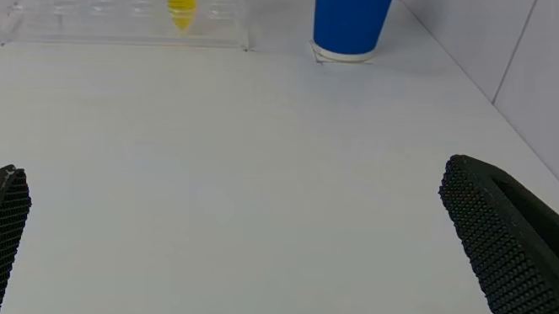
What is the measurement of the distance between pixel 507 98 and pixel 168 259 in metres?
0.313

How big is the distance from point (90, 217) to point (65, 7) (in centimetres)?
28.4

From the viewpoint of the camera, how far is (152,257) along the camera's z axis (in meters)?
0.288

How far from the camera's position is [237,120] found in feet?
1.370

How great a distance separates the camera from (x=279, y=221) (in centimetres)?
32.7

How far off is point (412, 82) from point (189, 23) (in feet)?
0.699

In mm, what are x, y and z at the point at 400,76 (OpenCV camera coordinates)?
(104, -71, 516)

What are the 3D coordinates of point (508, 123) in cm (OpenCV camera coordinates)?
(17.5, -2.5, 46.3)

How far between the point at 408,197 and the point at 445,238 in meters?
0.040

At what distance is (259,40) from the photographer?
0.552 metres

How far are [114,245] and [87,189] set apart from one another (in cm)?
5.4

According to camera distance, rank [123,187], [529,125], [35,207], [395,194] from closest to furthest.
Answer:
[35,207]
[123,187]
[395,194]
[529,125]

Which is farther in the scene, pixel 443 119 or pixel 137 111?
pixel 443 119

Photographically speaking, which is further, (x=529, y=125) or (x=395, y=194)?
(x=529, y=125)

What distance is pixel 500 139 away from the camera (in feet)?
1.442

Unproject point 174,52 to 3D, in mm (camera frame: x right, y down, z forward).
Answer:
(-98, -96, 507)

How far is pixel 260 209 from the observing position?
0.334 meters

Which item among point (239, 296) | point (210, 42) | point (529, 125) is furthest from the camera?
point (210, 42)

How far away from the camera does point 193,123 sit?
1.338 feet

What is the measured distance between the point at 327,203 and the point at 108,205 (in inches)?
5.29

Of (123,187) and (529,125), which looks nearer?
(123,187)

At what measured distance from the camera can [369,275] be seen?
0.299m

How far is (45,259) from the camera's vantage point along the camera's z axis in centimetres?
27.5
